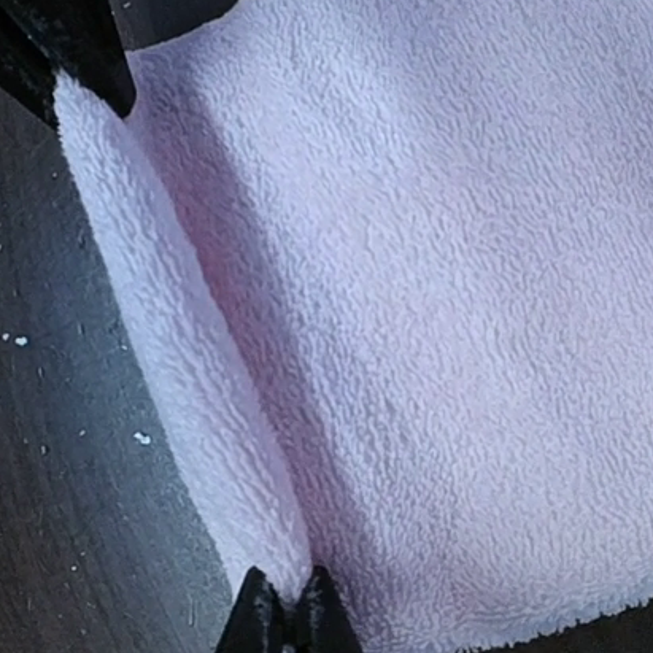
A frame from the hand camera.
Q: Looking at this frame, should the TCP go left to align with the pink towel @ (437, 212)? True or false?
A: False.
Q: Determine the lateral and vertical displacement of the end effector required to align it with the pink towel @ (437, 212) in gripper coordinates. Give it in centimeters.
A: 3.0 to the right / 6.1 up
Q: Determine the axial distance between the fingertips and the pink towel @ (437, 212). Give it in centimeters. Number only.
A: 4.1
